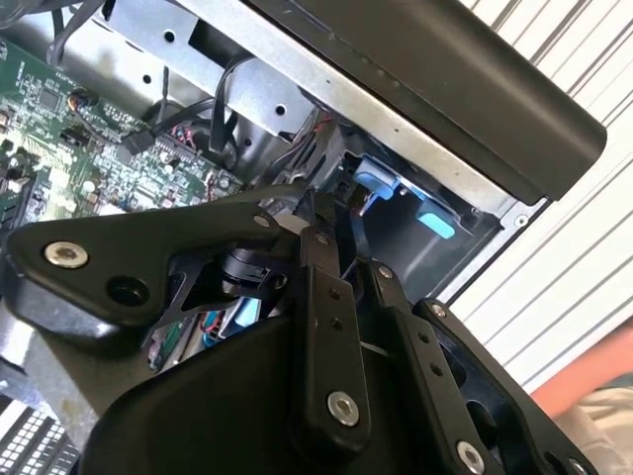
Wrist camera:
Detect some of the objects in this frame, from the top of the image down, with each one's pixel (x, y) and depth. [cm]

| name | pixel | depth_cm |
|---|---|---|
| black cable | [56, 15] | 15.8 |
| black cable | [55, 50] | 13.8 |
| black cable | [190, 112] | 26.7 |
| black cable | [149, 117] | 28.8 |
| black cable | [219, 139] | 21.4 |
| green circuit board | [51, 167] | 29.2 |
| blue plastic latch | [382, 182] | 15.2 |
| blue plastic latch | [430, 215] | 15.7 |
| blue plastic latch | [248, 312] | 17.6 |

